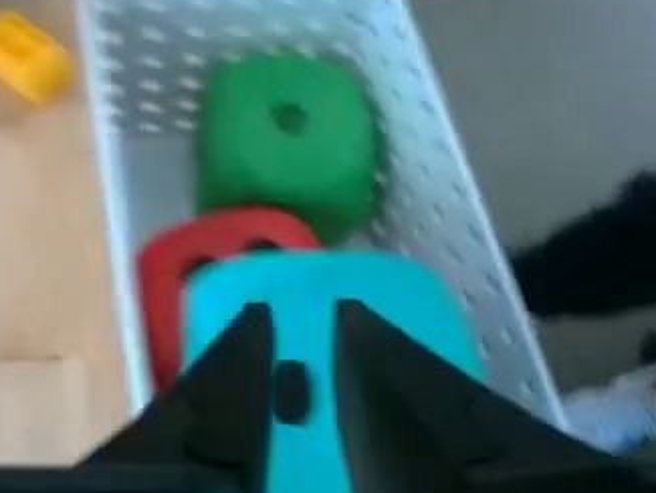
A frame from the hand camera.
The forward distance from the fingertips along the gripper's axis to the yellow block seen at (9, 45) is 28.6 cm.
Horizontally, the red soft die seen at (229, 233) is offset from the gripper to the left.
Among the teal soft die seen at (301, 283) and the white perforated plastic tray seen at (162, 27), the end effector's fingertips are closer to the teal soft die.
Moving straight along its axis, the tool tip reaches the level of the red soft die seen at (229, 233) after 15.3 cm.
In this image, the yellow block seen at (9, 45) sits on the gripper's left.
